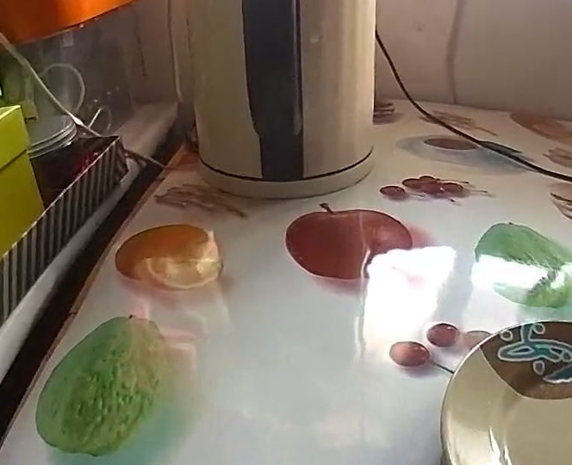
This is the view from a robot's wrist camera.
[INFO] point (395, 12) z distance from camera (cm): 54.1
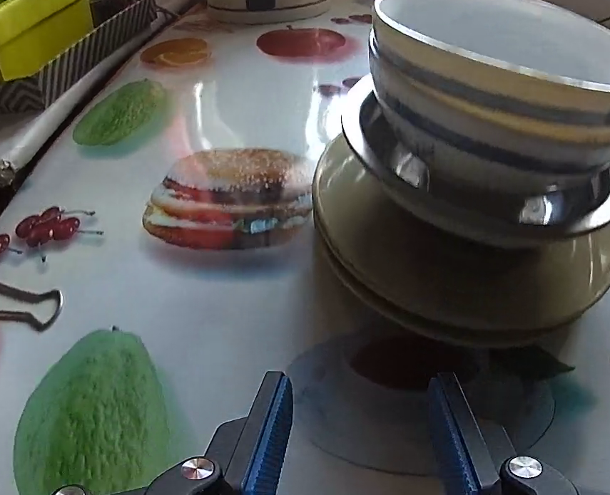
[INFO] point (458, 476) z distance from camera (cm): 7.4
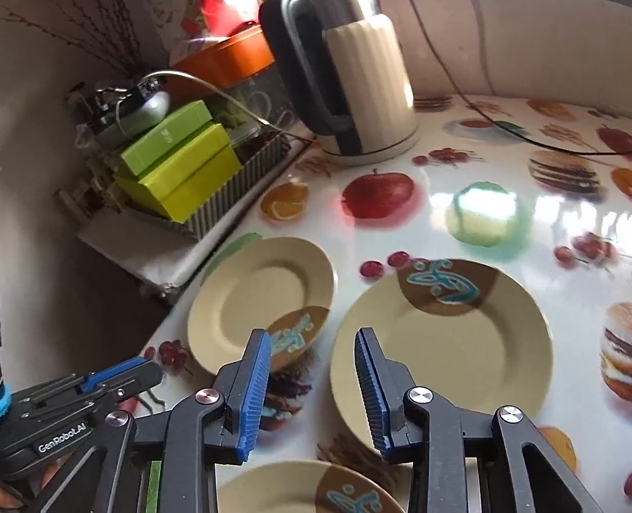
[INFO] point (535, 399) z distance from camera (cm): 12.8
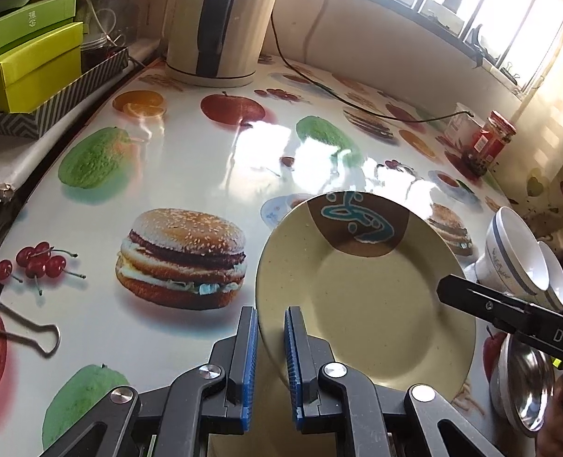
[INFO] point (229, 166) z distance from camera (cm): 26.5
